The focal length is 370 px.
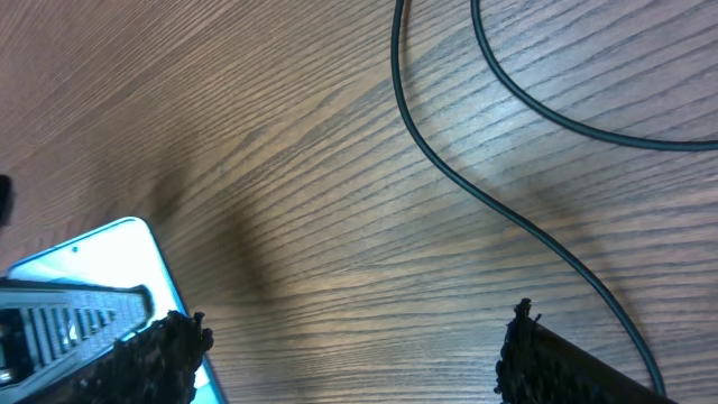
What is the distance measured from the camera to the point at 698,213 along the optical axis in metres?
0.176

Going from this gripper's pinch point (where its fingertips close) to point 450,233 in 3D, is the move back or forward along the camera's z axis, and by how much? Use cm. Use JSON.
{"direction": "forward", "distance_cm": 13.0}

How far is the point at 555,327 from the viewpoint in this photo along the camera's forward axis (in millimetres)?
206

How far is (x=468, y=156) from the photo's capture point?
0.709 feet

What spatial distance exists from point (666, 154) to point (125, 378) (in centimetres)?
23.2

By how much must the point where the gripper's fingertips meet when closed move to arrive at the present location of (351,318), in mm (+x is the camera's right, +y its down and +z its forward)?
(-3, 49, 164)

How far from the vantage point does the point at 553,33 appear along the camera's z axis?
0.632 ft

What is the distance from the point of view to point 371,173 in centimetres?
24.2

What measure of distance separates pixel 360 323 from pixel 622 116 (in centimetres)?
19.9

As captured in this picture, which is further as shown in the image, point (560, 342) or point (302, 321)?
point (302, 321)

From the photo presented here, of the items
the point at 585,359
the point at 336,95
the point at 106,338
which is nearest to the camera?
the point at 585,359

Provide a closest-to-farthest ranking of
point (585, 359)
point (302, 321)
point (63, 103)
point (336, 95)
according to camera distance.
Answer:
point (585, 359)
point (336, 95)
point (302, 321)
point (63, 103)

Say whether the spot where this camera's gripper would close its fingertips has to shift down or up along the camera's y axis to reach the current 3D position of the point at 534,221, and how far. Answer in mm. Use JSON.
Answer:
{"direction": "up", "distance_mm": 23}

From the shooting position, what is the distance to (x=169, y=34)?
301 mm

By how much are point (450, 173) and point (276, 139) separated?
0.424ft

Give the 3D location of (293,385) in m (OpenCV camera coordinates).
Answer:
(-0.049, 0.146, 0.285)

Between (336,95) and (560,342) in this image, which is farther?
(336,95)

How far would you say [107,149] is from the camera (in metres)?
0.348

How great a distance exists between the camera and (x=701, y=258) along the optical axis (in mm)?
177

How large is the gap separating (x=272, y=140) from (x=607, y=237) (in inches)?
8.69

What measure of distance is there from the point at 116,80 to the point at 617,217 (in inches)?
15.93

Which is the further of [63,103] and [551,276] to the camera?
[63,103]

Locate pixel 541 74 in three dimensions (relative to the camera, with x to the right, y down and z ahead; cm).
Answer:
(10.1, -6.8, 19.7)

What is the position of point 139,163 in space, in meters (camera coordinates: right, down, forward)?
(-0.198, -0.034, 0.331)

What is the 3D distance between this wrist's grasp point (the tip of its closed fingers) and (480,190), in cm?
14.7

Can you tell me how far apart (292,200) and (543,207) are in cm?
16.5

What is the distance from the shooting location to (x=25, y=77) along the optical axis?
0.391 metres
